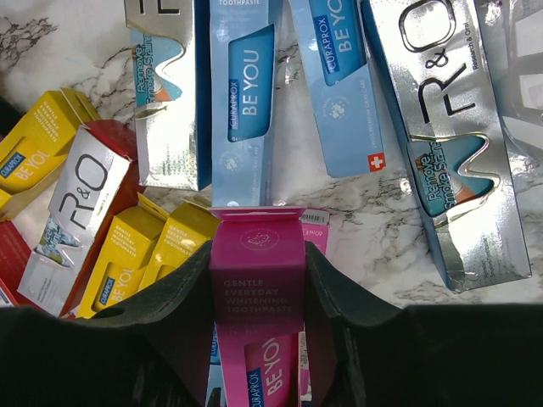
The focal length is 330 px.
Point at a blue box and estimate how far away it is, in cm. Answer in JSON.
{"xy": [344, 103], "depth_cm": 19.7}
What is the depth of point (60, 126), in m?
0.244
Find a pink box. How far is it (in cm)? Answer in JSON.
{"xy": [257, 264], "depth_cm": 11.8}
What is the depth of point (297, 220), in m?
0.139
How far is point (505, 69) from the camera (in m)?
0.162
